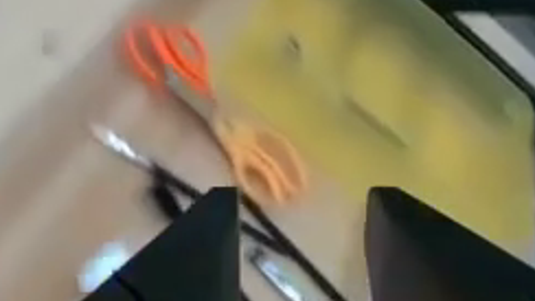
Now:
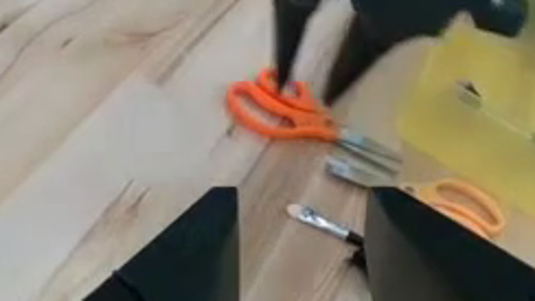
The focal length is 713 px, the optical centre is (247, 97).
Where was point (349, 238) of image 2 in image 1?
[152, 169]
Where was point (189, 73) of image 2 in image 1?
out of view
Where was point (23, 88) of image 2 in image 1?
out of view
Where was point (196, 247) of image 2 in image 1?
on the gripper
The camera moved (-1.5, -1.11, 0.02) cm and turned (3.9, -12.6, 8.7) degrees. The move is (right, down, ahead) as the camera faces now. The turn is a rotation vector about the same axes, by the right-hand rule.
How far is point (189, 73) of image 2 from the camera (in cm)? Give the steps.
Same point in image 1: out of view, so can't triangulate
Depth by eye: about 47.5 cm
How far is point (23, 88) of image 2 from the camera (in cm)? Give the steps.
Same point in image 1: out of view, so can't triangulate
Depth by eye: about 41.9 cm
